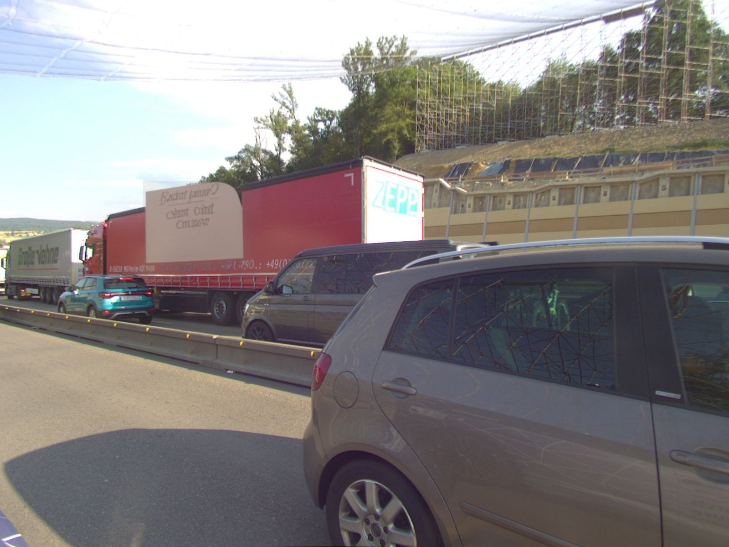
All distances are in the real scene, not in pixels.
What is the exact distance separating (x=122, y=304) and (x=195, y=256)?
2599 mm

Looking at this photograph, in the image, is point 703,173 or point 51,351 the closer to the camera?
point 51,351

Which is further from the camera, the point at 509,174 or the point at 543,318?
the point at 509,174

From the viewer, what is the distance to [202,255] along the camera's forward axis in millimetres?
13901

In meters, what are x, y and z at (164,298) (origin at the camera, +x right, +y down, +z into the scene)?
(-6.86, 0.84, 15.15)

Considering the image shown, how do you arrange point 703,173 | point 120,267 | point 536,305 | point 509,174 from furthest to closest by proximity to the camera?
point 509,174
point 703,173
point 120,267
point 536,305

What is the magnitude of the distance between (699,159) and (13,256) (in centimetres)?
5990

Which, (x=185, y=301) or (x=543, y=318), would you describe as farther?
(x=185, y=301)

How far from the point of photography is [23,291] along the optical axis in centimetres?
2895

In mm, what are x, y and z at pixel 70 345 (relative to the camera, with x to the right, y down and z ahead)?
(-6519, 1556, 9679)

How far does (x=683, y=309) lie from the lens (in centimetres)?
153

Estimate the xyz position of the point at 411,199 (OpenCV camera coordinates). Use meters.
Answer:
(1.16, -1.79, 11.46)

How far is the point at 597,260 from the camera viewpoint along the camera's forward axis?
2.00 m

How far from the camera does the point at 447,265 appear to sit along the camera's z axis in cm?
212

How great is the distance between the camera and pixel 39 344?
32.5ft

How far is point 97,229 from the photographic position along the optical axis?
19349mm

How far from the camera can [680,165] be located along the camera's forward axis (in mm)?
47067

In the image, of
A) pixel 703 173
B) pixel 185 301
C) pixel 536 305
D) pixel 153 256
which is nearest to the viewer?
pixel 536 305

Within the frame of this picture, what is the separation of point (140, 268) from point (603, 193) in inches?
1858

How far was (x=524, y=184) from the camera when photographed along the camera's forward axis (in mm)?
55608

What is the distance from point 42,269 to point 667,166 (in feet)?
180

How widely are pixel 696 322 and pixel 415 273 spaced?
1.07m

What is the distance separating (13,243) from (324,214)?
99.9 feet
